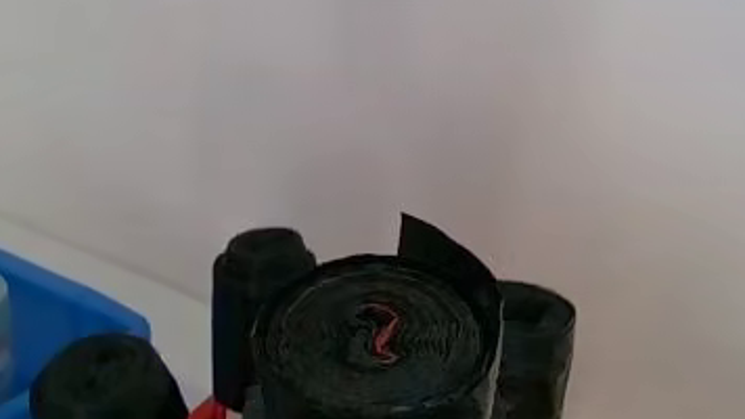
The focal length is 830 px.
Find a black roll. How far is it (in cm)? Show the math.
Location: (377, 353)
Endpoints: (266, 409), (493, 391)
Size in the image = √((493 − 266)² + (409 − 391)²) = 228 px
Physical size ≈ 3.8 cm
Distance = focal length × physical size ÷ size in the image = 830 × 3.8 ÷ 228 = 13.8 cm
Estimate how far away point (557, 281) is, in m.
0.438
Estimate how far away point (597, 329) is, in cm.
43.5
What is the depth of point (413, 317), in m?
0.142
